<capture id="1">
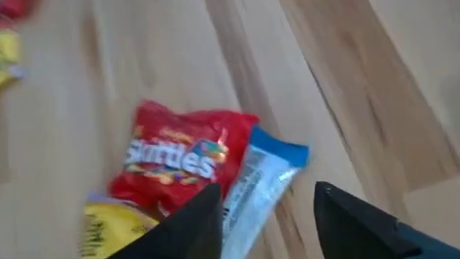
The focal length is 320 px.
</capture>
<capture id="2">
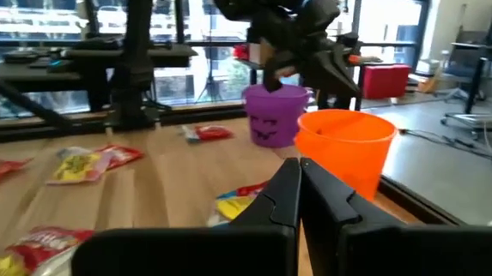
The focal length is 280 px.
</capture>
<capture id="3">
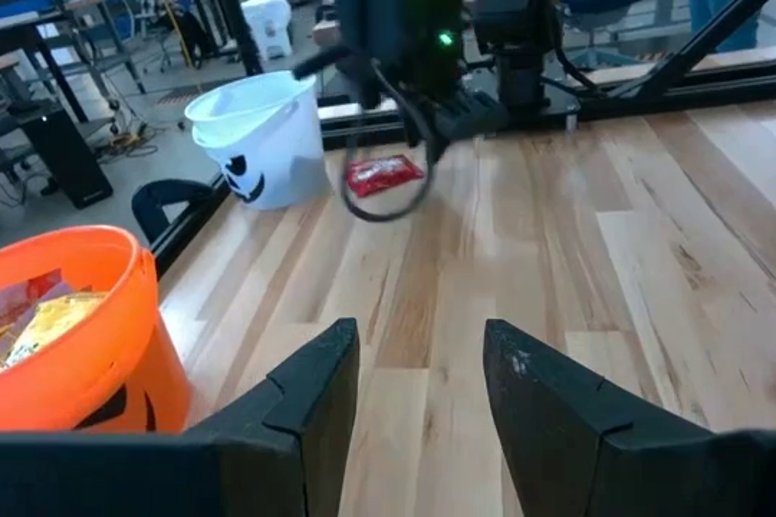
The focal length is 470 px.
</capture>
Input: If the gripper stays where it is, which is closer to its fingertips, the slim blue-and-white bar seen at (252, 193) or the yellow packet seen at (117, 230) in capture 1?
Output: slim blue-and-white bar
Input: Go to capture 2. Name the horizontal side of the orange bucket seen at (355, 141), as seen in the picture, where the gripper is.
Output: left
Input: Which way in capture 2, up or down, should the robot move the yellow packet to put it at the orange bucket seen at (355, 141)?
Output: up
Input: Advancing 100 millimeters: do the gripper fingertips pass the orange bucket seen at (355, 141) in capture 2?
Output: nope
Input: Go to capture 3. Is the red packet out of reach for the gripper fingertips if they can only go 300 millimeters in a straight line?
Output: yep
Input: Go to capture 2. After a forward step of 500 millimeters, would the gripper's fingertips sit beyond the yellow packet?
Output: yep
